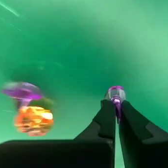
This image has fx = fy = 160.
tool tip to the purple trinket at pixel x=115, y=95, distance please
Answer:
Right now, the purple trinket at pixel x=115, y=95 is 0.8 centimetres from the gripper tips.
